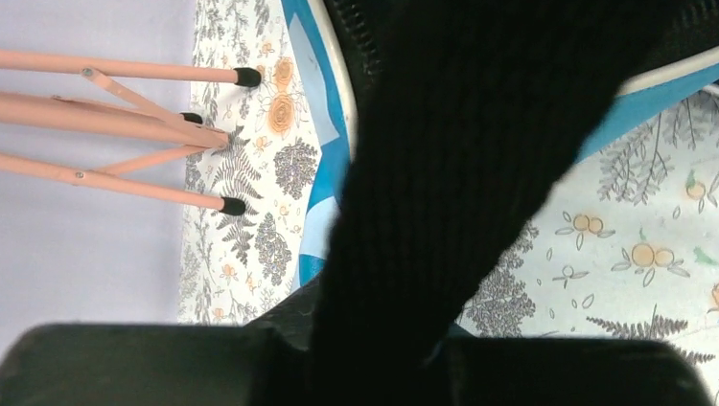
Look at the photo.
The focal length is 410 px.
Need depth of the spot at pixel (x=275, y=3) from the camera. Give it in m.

0.427

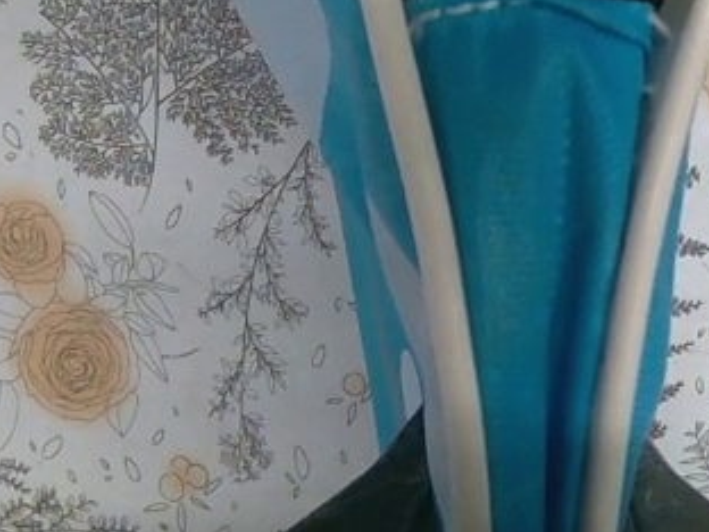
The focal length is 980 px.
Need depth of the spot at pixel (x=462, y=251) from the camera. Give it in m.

0.072

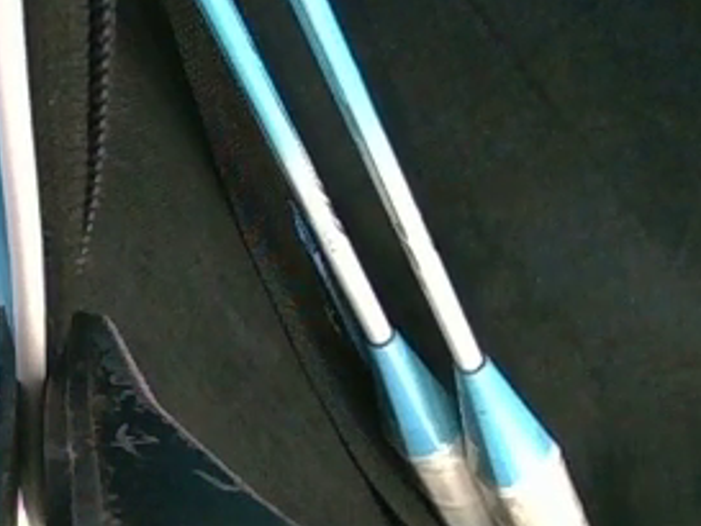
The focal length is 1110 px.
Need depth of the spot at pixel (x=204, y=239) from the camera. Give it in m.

0.283

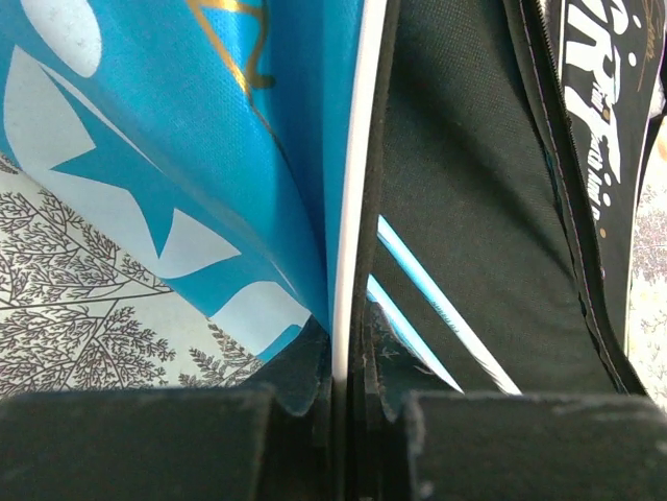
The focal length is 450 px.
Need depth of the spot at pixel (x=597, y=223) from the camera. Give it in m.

0.372

